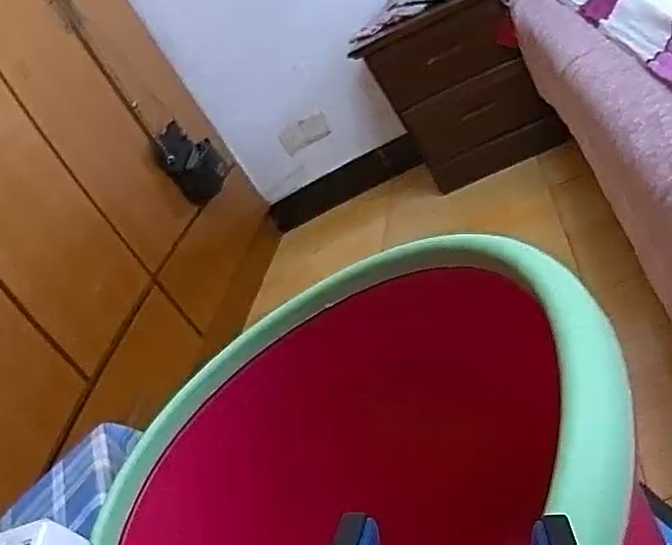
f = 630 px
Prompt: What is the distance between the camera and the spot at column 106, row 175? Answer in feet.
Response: 5.1

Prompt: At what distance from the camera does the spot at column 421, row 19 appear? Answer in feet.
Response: 5.2

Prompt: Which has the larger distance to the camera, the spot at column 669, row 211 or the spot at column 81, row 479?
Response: spot at column 669, row 211

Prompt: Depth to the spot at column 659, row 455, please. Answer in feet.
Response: 2.5

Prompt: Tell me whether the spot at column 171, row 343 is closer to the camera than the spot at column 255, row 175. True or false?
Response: true

